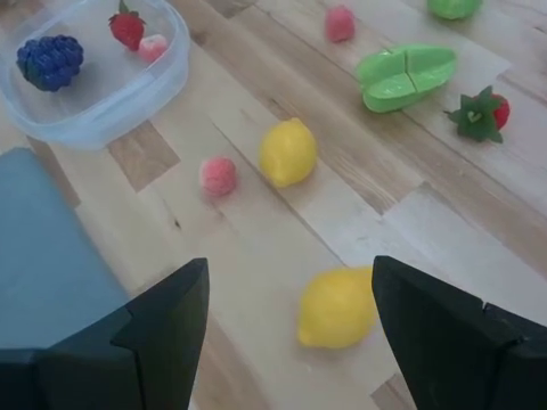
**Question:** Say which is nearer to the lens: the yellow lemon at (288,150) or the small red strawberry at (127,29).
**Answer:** yellow lemon

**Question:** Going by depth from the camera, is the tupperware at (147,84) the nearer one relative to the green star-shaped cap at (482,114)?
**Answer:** no

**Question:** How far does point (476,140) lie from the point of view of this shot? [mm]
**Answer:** 285

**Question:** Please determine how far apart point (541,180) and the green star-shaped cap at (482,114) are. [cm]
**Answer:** 6

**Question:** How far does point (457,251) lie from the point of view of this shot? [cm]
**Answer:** 25

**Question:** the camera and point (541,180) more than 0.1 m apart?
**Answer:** yes

